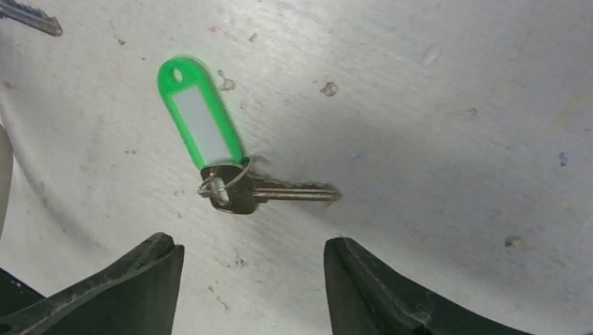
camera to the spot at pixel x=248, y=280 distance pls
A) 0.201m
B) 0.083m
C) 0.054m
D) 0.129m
A
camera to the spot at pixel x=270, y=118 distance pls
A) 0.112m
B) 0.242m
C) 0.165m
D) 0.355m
C
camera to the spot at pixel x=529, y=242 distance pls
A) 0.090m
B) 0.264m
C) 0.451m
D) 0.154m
D
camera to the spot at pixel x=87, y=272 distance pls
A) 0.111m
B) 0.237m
B
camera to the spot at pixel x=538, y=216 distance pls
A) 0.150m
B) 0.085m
A
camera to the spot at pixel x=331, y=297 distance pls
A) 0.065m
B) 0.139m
B
